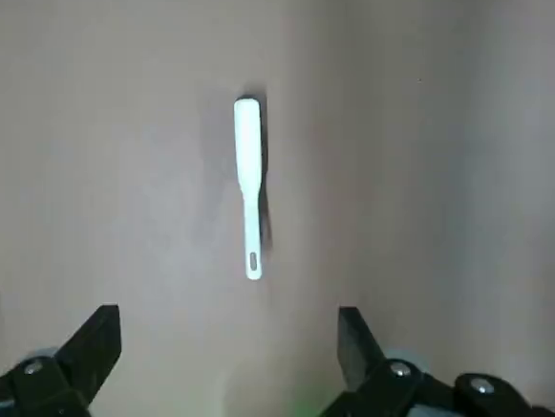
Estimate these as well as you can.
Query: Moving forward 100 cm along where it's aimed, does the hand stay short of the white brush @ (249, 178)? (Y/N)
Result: N
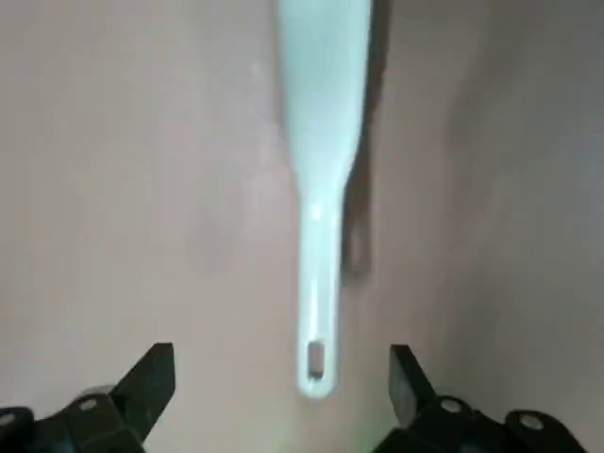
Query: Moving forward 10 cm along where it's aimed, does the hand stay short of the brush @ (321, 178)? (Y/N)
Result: N
